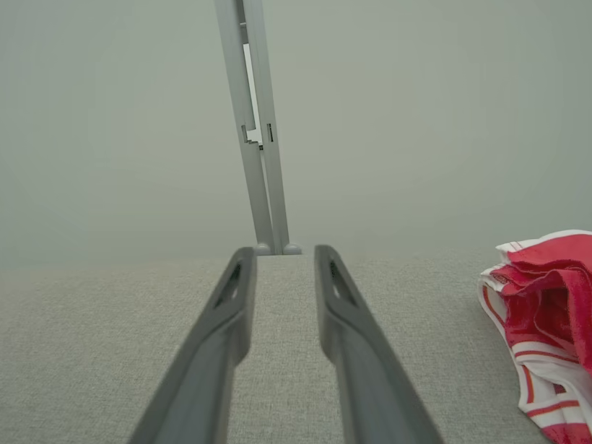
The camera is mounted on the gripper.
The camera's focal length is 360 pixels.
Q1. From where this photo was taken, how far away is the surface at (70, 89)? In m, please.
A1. 0.711 m

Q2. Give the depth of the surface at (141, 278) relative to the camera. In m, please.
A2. 0.458 m

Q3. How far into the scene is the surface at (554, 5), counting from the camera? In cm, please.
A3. 58.2 cm

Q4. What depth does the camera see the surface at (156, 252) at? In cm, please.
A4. 85.1 cm

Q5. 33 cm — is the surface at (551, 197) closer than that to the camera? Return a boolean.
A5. false

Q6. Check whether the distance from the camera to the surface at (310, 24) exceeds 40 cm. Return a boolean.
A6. true

